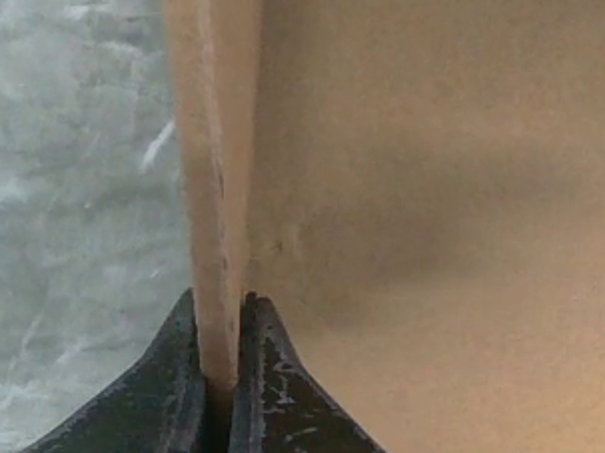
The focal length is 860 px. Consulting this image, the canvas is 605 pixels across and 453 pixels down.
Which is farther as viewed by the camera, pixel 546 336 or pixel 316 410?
pixel 546 336

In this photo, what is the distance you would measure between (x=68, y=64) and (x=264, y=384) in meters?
0.075

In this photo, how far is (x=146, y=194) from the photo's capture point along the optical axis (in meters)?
0.159

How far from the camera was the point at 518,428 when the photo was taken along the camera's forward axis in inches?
7.59

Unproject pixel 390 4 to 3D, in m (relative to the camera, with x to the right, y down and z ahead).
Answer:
(0.016, -0.040, 0.154)

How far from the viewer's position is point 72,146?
15.2cm

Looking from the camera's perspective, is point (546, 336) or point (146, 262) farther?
point (546, 336)

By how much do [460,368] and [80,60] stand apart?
9.9 cm

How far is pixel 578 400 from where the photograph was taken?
194 millimetres

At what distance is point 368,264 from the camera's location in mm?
171

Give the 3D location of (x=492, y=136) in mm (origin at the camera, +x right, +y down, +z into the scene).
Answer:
(36, -17, 168)

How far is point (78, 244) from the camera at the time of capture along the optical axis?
15.9cm

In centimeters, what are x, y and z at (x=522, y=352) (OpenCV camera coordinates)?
(4.7, 2.7, 18.6)

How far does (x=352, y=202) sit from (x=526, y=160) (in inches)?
1.41

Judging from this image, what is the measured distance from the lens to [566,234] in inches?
7.04

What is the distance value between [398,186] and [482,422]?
0.059 meters

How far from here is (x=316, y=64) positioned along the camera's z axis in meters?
0.155

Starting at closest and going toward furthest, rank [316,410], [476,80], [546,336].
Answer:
[316,410]
[476,80]
[546,336]

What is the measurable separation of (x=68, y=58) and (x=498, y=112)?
0.264 feet

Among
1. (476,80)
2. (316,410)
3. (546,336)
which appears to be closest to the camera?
(316,410)

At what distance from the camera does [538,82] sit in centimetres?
16.6
